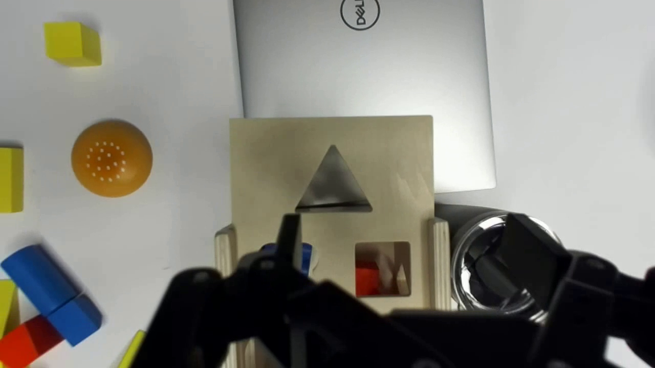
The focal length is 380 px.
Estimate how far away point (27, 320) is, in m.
0.347
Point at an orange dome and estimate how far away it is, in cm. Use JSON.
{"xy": [112, 151], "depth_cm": 32.7}
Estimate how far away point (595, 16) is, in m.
0.356
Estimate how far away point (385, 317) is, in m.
0.088
